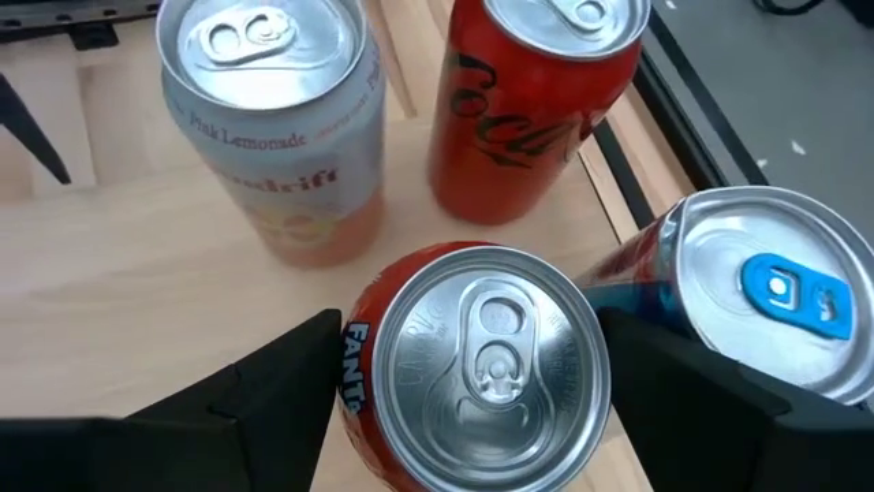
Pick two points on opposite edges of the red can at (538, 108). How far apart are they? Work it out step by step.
Real size ≈ 6.0 cm
Endpoints: (438, 94), (600, 117)
Size in pixels = sqrt((600 - 438)^2 + (117 - 94)^2) = 164 px
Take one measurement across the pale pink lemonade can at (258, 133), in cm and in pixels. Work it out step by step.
Real size ≈ 5.7 cm
Endpoints: (185, 133), (383, 133)
Size in pixels = 383 - 185 = 198 px
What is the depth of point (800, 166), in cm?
149.8
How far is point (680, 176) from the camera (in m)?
0.439
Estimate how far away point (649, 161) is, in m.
0.440
